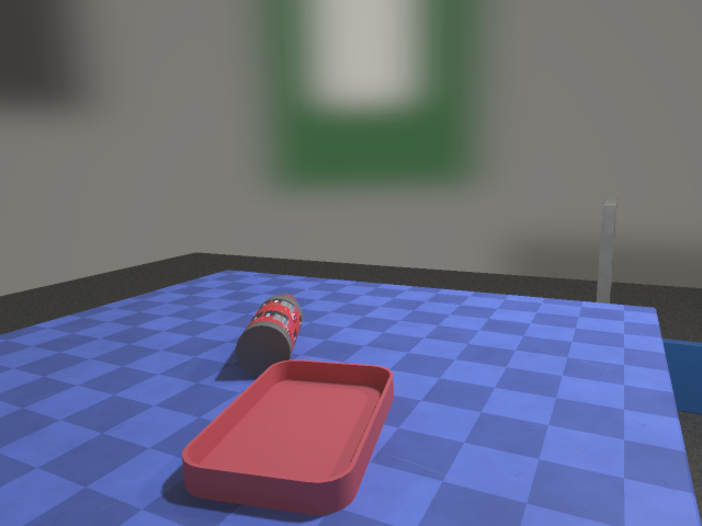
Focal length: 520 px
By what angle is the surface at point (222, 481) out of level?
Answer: About 90°
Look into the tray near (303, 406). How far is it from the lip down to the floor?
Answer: About 0.7 inches
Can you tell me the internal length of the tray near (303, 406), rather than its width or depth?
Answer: About 6.9 inches
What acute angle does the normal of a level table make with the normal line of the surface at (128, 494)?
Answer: About 0°
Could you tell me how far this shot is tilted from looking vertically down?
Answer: About 79°
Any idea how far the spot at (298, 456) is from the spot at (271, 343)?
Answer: About 6.0 inches
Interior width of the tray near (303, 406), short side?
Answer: About 4.3 inches
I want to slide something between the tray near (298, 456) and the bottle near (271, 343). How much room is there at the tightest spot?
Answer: About 0.4 inches
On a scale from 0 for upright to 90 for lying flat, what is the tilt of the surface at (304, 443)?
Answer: About 90°
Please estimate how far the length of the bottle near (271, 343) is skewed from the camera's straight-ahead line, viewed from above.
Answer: About 1°
